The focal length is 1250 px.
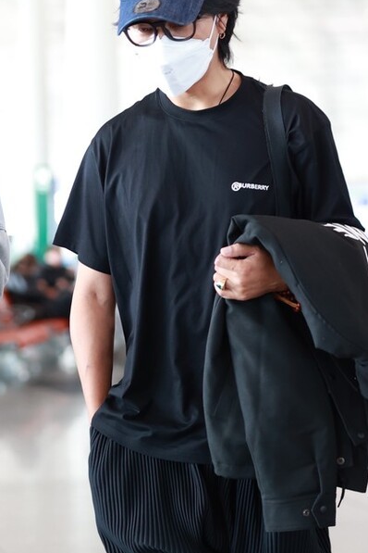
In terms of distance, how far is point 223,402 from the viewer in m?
2.69

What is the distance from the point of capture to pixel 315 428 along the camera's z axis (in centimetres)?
262

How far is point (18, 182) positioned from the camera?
3101cm

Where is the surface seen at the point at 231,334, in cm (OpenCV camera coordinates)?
(10, 12, 266)

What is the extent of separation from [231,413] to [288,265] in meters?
0.35

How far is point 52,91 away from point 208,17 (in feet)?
170

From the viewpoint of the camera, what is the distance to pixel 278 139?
9.18ft

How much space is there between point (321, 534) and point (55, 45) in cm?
4180

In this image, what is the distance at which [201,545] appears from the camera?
111 inches

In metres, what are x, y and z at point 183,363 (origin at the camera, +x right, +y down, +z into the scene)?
(0.00, 0.20, 2.82)

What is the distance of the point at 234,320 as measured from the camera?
2.66 meters

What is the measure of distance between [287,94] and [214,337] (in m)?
0.61

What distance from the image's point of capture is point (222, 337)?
2.69m

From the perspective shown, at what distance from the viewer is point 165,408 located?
112 inches

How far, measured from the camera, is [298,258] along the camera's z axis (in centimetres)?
258

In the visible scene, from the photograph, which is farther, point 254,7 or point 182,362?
point 254,7

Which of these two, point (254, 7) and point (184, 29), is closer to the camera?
point (184, 29)

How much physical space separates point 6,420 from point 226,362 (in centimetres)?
880

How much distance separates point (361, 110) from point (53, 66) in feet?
69.7

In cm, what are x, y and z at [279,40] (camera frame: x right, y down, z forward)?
(337, -829, 4482)

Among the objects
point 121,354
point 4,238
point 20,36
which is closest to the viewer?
point 4,238

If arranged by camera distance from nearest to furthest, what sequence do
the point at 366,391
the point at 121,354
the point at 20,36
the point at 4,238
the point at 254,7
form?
the point at 366,391 < the point at 4,238 < the point at 121,354 < the point at 20,36 < the point at 254,7

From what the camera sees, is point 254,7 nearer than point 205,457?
No
